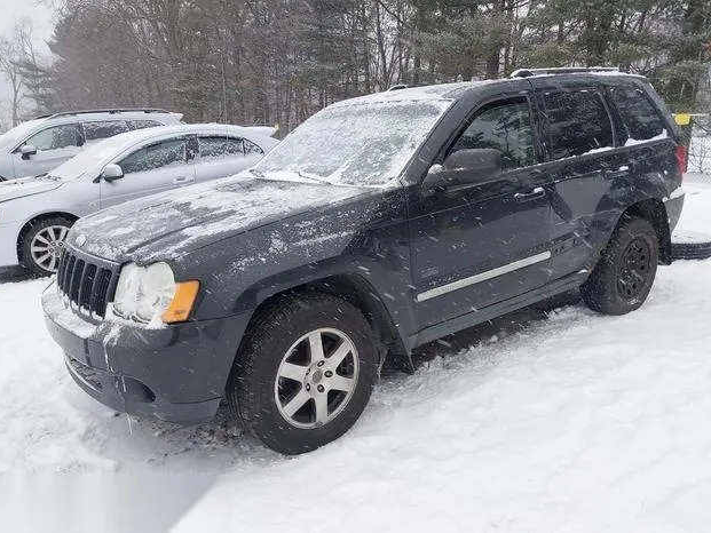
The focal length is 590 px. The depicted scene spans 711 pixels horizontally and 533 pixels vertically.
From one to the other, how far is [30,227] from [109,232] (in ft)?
14.0

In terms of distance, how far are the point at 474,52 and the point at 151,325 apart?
1713 cm

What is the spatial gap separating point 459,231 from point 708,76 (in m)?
15.5

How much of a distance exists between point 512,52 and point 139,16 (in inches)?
846

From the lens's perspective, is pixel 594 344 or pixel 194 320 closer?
pixel 194 320

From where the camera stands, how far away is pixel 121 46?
34.4m

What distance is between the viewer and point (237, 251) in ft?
8.91

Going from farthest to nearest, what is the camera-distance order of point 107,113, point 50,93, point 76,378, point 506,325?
1. point 50,93
2. point 107,113
3. point 506,325
4. point 76,378

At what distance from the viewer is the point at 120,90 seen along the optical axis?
3971cm

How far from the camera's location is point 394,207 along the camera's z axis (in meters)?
3.20

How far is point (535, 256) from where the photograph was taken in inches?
154

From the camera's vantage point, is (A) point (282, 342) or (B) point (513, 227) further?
(B) point (513, 227)

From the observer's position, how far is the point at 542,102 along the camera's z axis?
158 inches

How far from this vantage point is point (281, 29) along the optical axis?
26397 mm

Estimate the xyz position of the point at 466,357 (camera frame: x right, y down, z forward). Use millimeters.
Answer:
(760, 623, 4041)

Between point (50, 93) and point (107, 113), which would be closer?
point (107, 113)

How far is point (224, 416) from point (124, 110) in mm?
8189

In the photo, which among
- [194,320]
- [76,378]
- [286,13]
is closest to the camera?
[194,320]

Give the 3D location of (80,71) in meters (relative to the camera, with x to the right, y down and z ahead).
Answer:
(-19.78, -14.05, 42.44)

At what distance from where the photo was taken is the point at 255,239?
279cm

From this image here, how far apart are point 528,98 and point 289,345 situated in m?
2.40

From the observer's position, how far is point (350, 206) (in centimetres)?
310

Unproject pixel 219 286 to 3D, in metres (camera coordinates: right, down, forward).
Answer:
(-0.61, 0.09, 2.63)
